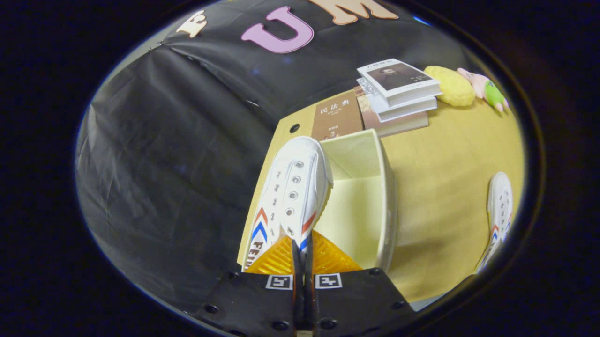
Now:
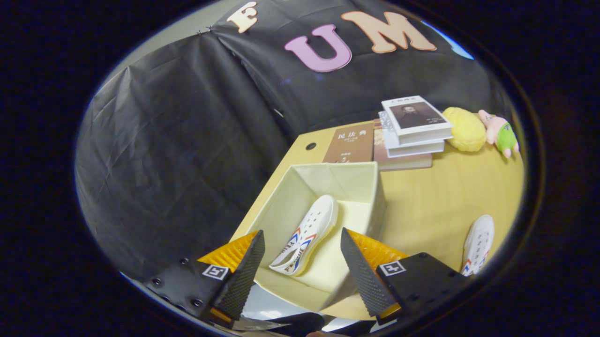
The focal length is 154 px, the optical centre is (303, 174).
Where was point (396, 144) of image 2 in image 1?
[385, 107]
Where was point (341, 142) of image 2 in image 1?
[324, 117]
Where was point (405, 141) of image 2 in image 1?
[394, 102]
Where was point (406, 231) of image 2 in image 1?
[423, 199]
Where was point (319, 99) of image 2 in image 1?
[290, 80]
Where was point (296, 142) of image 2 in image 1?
[278, 128]
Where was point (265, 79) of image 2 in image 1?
[229, 74]
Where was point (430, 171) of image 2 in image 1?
[429, 129]
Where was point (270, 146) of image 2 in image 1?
[253, 139]
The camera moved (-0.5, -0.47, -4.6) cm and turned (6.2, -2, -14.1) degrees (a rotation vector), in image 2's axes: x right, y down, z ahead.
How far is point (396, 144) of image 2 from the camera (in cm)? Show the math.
Match in image 1: (385, 107)
Lens distortion: too large to triangulate
Depth by eye ≈ 35.0 cm
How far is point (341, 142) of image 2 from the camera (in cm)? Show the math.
Match in image 1: (324, 117)
Lens distortion: too large to triangulate
Depth by eye ≈ 55.8 cm
